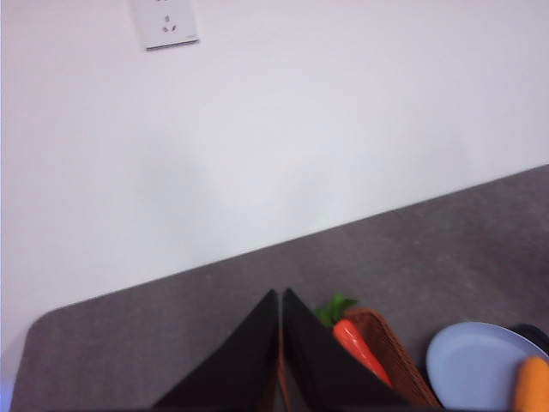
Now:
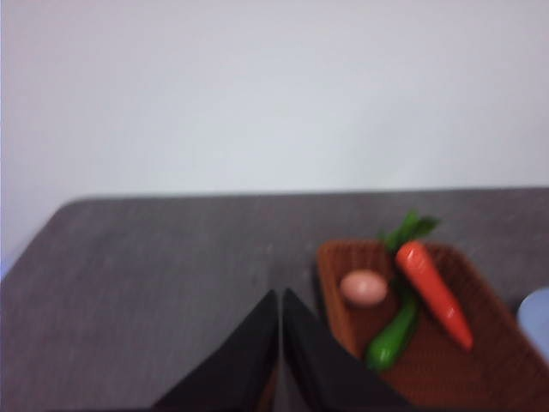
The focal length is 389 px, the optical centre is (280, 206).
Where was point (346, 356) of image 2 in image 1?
on the gripper
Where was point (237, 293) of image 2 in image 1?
hidden
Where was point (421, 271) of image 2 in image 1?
[353, 344]
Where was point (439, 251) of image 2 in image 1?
[364, 315]
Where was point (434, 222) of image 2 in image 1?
[355, 300]
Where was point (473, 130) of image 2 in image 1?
[377, 170]
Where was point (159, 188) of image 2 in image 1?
[111, 283]
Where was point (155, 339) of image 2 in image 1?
out of view
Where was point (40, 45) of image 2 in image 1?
out of view
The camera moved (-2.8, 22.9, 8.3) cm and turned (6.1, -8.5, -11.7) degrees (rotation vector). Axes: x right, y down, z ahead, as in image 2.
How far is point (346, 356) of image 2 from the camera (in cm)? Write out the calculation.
Same point in image 1: it moves with the camera, so can't triangulate
Estimated depth ≈ 8.2 cm
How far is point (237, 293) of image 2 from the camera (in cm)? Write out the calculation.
Same point in image 1: hidden, so can't triangulate
Estimated depth ≈ 53.7 cm
